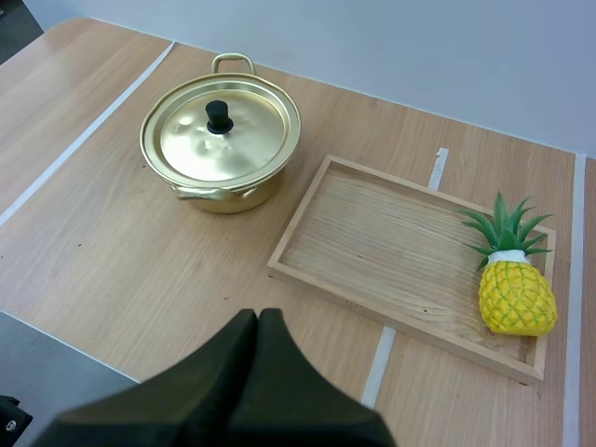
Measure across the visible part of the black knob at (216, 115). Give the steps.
Real span ≈ 3.4 cm
Edge pixels: (212, 101), (222, 134)
Apparent span = √((222 − 212)² + (134 − 101)²) = 34 px
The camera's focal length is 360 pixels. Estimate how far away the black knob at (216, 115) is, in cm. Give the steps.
Distance from the camera = focal length × real span / apparent span = 360 × 3.4 / 34 = 36.0 cm
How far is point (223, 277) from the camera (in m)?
0.375
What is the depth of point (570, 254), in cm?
38.7
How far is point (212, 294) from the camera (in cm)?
36.6
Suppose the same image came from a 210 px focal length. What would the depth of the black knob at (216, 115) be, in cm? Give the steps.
Distance from the camera = focal length × real span / apparent span = 210 × 3.4 / 34 = 21.0 cm
